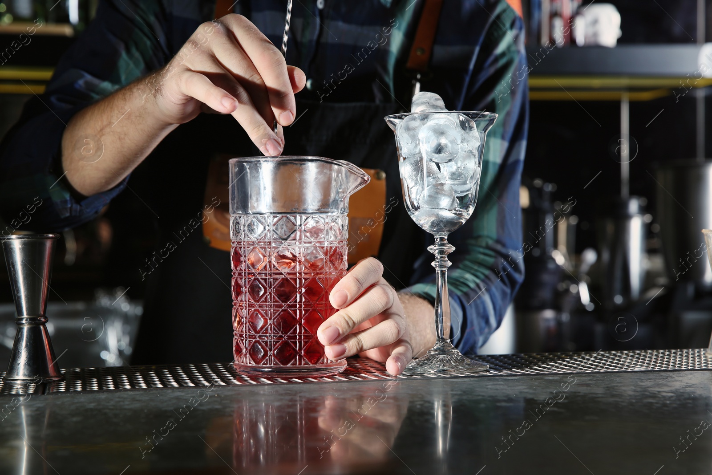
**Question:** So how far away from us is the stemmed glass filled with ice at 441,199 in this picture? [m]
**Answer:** 0.701m

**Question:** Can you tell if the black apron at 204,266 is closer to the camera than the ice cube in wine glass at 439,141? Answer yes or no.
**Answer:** No

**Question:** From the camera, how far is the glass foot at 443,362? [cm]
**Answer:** 70.7cm

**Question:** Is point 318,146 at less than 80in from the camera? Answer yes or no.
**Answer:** Yes

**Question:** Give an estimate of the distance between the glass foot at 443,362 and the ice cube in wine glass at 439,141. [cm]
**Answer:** 14.9cm

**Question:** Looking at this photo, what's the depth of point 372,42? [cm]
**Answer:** 104.1cm

